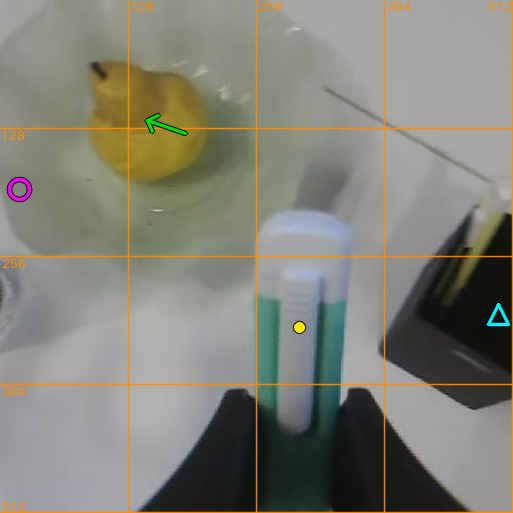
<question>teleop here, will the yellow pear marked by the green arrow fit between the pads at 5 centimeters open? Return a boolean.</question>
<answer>False</answer>
